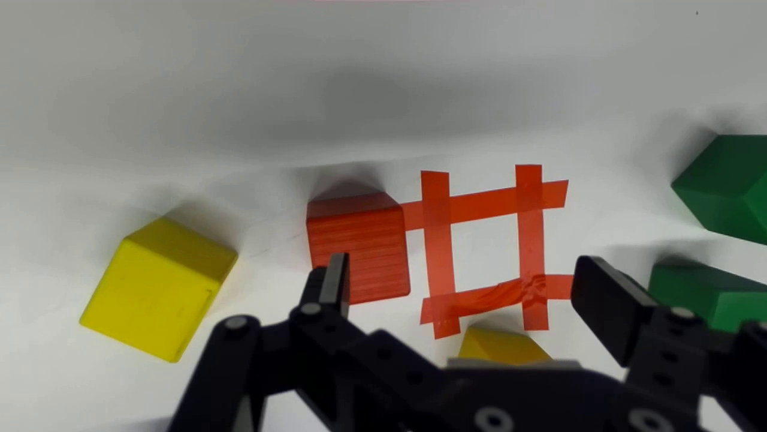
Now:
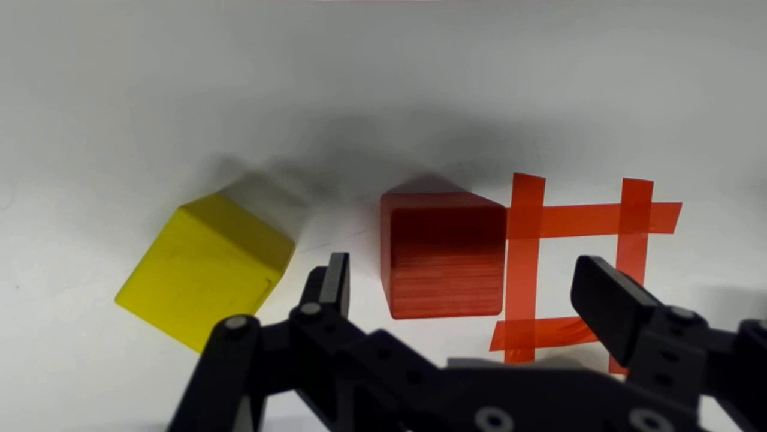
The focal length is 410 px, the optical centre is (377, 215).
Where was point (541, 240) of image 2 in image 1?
[452, 225]
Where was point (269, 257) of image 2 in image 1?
[209, 269]
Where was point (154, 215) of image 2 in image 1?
[107, 243]
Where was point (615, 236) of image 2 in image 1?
[514, 215]
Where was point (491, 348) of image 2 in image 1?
[421, 322]
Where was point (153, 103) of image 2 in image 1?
[91, 145]
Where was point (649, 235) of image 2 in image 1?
[544, 210]
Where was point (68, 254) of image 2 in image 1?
[32, 287]
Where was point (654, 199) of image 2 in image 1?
[544, 180]
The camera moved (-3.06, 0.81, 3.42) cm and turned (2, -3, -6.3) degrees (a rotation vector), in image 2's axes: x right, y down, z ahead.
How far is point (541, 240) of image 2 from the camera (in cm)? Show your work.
Match in image 1: (452, 225)
Lens distortion: small
With the camera's turn undone = (452, 225) rotated by (-2, 3, 6.3) degrees = (472, 249)
Disparity in x = 472 - 541 = -69 px
Pixels from centre = 472 - 377 = 95 px
Depth = (focal length · move right - pixels from centre · move ahead) / disparity = (410 · (-3.06) - 95 · 3.42) / (-69) = (-1254.6 - 324.9) / (-69) = -1579.5 / (-69) = 22.9 cm
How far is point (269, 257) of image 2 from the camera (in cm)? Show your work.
Match in image 1: (209, 269)
Lens distortion: small
With the camera's turn undone = (209, 269) rotated by (-2, 3, 6.3) degrees = (227, 265)
Disparity in x = 227 - 269 = -42 px
Pixels from centre = 227 - 377 = -150 px
Depth = (focal length · move right - pixels from centre · move ahead) / disparity = (410 · (-3.06) - (-150) · 3.42) / (-42) = (-1254.6 - (-513)) / (-42) = -741.6 / (-42) = 17.7 cm
